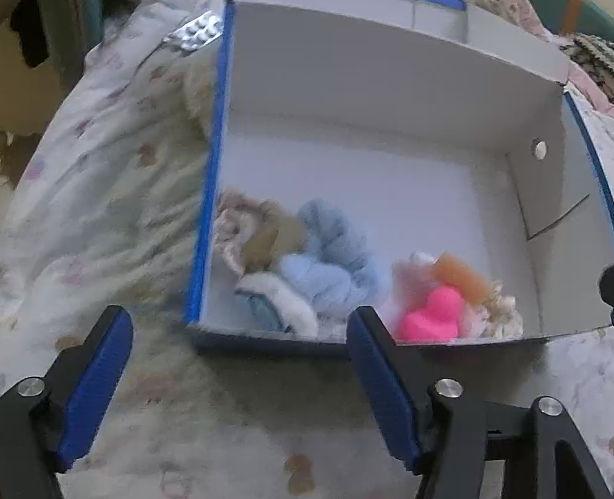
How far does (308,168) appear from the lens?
1.097 feet

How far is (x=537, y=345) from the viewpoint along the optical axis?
0.322 m

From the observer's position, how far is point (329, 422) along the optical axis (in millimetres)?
250

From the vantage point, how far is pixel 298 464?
22.9 centimetres

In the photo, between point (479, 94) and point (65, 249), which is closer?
point (65, 249)

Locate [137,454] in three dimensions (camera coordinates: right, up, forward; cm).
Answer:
(-10.3, -13.8, 20.5)

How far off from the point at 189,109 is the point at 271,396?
0.283 m

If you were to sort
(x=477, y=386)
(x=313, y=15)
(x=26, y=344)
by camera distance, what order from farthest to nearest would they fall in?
(x=477, y=386) → (x=313, y=15) → (x=26, y=344)

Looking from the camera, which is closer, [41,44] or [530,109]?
[530,109]

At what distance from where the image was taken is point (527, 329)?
0.327 meters

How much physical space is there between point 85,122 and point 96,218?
12.2cm

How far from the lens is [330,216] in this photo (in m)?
0.270

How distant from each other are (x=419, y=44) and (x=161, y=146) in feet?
0.844

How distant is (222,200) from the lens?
28.2cm

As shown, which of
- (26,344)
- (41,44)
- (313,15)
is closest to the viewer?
(26,344)

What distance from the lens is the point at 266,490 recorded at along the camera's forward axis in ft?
0.700

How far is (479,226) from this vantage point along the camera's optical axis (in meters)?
0.356

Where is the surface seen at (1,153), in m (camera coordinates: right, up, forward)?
(-0.888, 0.268, 0.828)

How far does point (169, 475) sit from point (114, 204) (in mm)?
223

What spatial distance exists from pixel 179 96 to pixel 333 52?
0.627 feet

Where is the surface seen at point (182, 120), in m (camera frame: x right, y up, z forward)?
(-0.127, 0.133, 0.363)

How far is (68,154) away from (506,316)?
1.374 ft

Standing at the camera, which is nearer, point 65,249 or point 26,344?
point 26,344
